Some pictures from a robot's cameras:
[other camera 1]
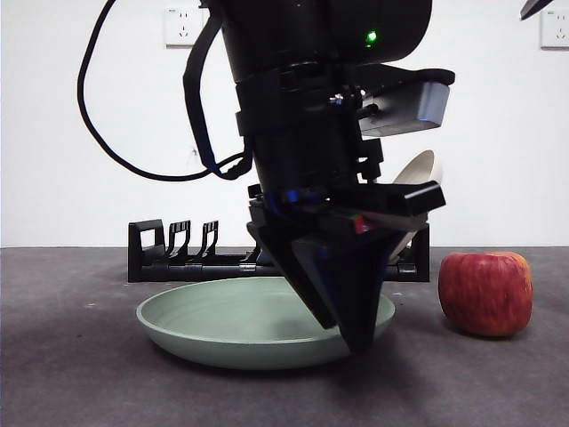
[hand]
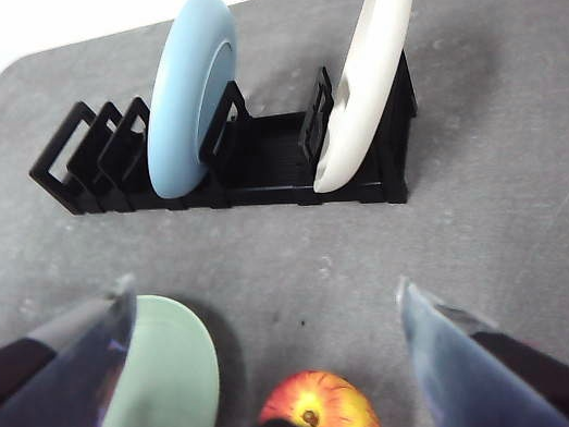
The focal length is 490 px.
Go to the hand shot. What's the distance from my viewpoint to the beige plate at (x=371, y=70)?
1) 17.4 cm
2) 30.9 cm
2) 30.9 cm
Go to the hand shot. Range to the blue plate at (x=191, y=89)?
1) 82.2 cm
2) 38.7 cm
2) 38.7 cm
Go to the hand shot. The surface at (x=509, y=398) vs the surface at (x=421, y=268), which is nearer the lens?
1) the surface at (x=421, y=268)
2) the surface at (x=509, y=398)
2) the surface at (x=509, y=398)
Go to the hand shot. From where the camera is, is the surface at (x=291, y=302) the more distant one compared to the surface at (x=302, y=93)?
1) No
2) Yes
1) No
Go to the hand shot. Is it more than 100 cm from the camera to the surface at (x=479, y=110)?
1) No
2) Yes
1) No
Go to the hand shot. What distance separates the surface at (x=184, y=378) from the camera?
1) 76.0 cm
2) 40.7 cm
2) 40.7 cm
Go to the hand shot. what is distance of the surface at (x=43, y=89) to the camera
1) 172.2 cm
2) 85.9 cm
2) 85.9 cm
